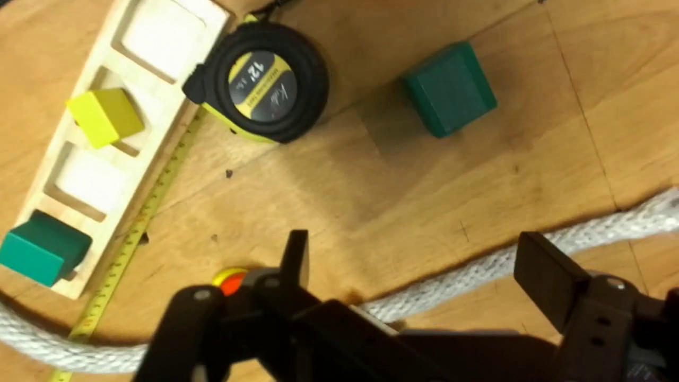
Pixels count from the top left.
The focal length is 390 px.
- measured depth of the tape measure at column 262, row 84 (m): 0.21
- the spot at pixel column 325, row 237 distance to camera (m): 0.27
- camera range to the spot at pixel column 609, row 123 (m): 0.25
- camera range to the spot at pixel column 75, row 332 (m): 0.28
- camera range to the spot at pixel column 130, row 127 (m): 0.23
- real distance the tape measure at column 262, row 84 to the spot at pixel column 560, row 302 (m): 0.17
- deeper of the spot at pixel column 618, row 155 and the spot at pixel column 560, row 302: spot at pixel column 618, row 155
